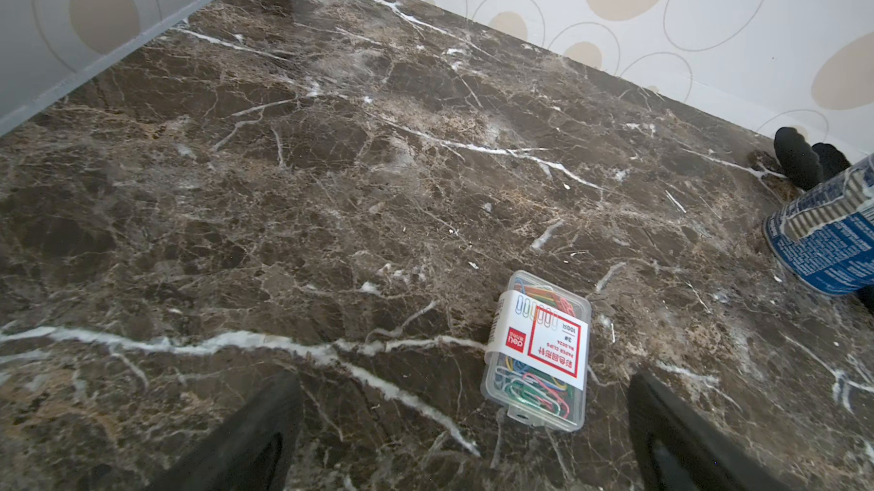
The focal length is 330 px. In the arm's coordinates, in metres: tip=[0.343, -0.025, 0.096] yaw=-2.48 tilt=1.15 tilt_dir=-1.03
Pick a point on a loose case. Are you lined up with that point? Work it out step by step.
Loose case: at (537, 350)
Where the gripper would land if lowered straight down: (414, 429)
Gap right in the picture: about 0.058 m
Gap up in the picture: about 0.032 m
Picture right, in the arm's axes = (cos(yaw), sin(yaw)) = (cos(-2.48), sin(-2.48)) = (-0.789, -0.614)
Picture up, in the arm's axes = (-sin(yaw), cos(yaw)) = (0.614, -0.789)
Move = gap right * picture right + gap up * picture up = 0.058 * (-0.789, -0.614) + 0.032 * (0.614, -0.789) = (-0.026, -0.061) m
Goal = tip + move = (0.343, -0.025) + (-0.026, -0.061) = (0.317, -0.086) m
Length of the move = sqrt((-0.026)^2 + (-0.061)^2) = 0.066 m
Lined up (within 0.02 m)? 0.066 >= 0.02, so no
